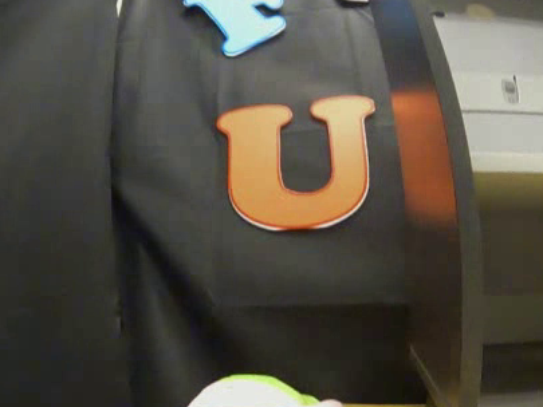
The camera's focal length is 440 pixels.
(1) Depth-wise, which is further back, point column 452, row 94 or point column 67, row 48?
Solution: Point column 67, row 48
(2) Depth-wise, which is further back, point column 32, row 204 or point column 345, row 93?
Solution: Point column 345, row 93
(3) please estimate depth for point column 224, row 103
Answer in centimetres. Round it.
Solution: Roughly 86 centimeters
